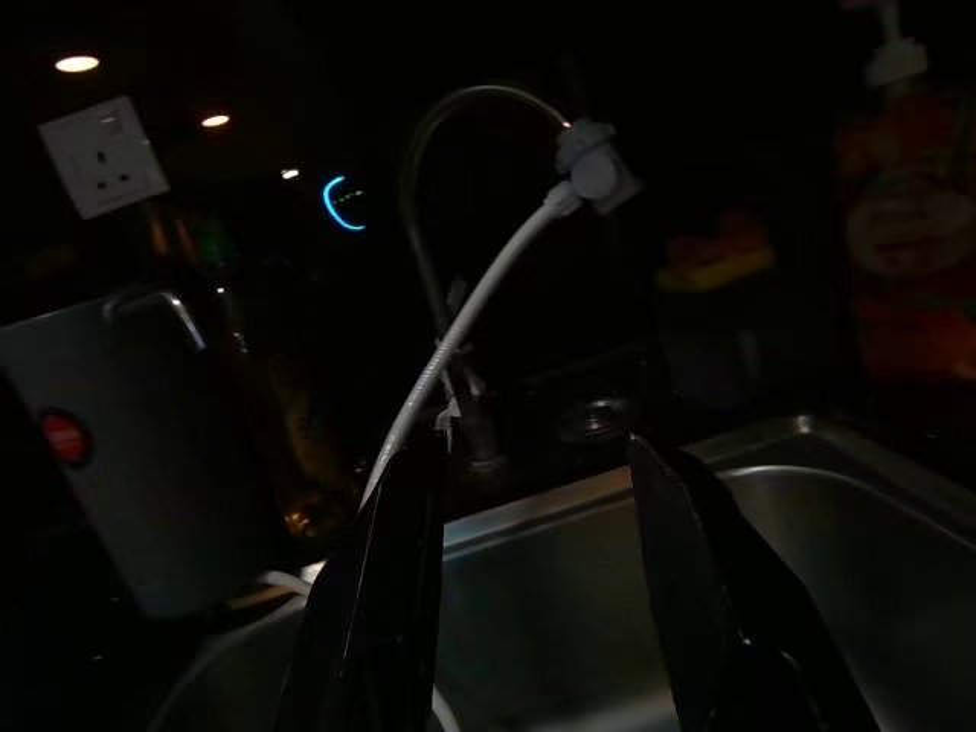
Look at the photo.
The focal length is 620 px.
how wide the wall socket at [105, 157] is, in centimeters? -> 7.9 centimeters.
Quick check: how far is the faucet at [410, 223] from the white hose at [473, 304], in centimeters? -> 11.1 centimeters.
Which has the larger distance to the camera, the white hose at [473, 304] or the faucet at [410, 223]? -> The faucet.
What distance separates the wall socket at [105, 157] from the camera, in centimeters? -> 49.2 centimeters.
